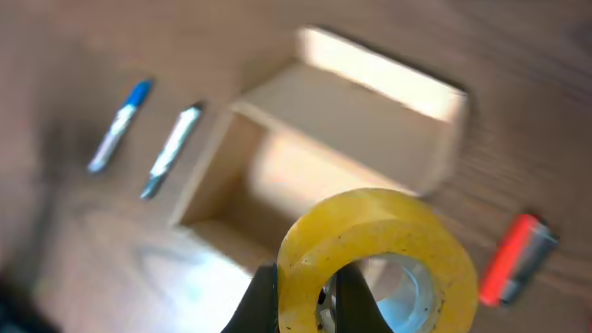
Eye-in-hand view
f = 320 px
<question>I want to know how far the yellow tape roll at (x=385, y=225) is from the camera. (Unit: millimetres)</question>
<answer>I'd estimate 84 mm.</answer>
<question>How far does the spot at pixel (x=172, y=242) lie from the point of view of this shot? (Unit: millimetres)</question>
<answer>Around 430 mm.</answer>
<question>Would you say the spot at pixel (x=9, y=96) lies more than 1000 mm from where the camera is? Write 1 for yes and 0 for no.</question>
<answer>0</answer>
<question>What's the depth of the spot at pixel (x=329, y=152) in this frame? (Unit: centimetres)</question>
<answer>29.7 cm.</answer>
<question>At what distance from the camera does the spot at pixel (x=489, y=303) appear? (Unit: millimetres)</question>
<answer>The spot at pixel (x=489, y=303) sits about 328 mm away.</answer>
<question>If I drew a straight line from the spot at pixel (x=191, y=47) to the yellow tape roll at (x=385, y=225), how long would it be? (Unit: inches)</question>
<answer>Straight line: 17.1 in.</answer>
